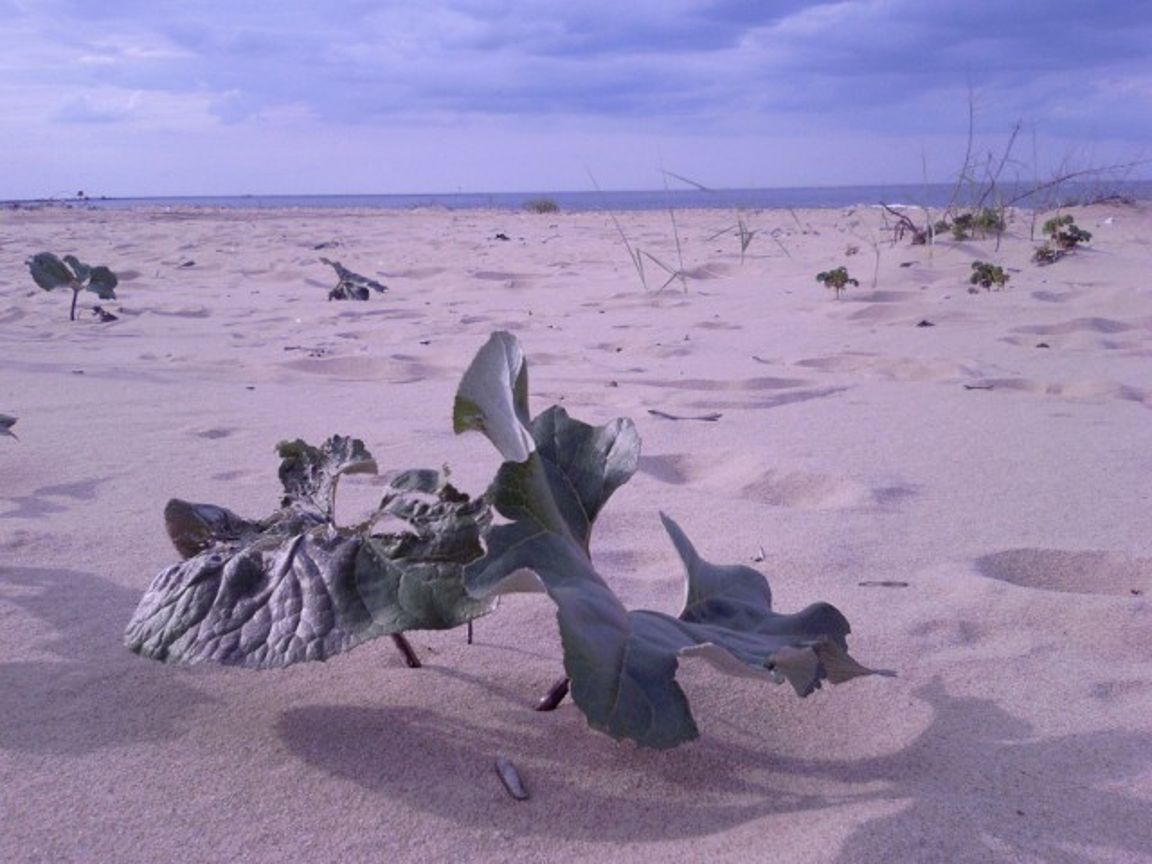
Euclidean the green sprout @ 72,276–the green leaf @ 591,607 (cm)	240.4
